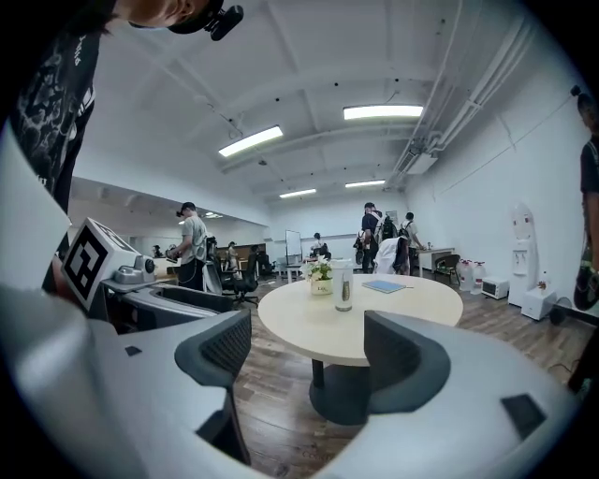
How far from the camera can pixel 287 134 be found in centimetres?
278.4

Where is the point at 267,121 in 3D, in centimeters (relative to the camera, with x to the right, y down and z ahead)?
(-74.3, -250.5, 235.5)

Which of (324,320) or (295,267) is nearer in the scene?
(324,320)

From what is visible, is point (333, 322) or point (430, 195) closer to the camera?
point (333, 322)

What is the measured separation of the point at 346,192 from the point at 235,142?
4426 millimetres

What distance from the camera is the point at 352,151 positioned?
3.368 metres

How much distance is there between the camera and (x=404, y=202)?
4.717m

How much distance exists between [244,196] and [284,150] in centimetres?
234.0

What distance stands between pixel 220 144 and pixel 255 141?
1.492m

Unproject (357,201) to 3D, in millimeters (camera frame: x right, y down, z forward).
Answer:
(2171, -1588, 5255)

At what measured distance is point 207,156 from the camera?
9.903 ft

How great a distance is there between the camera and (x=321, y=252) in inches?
127.87

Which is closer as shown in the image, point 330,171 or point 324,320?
point 324,320

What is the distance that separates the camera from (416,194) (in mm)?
3874

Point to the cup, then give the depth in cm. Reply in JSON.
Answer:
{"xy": [344, 285], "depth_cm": 50.0}

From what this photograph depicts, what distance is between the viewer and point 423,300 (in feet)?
1.491

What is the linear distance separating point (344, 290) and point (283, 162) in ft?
13.689

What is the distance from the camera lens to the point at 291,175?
4.495 m
